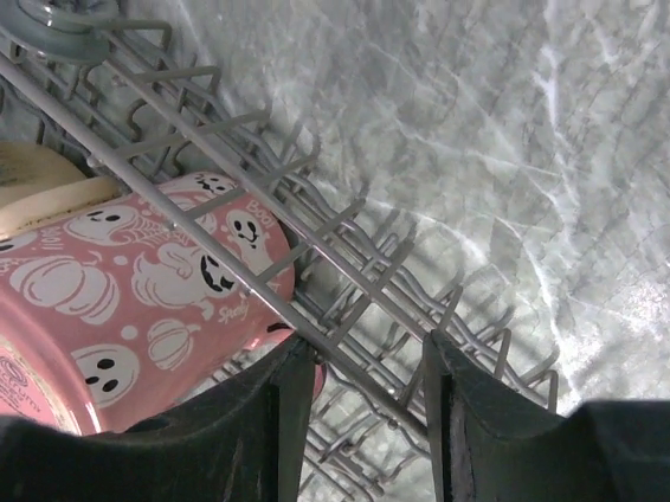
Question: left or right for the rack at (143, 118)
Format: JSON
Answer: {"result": "left"}

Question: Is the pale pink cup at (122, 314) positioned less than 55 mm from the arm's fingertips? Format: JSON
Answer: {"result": false}

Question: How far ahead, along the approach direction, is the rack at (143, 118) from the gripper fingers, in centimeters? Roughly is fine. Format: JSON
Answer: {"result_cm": 13}

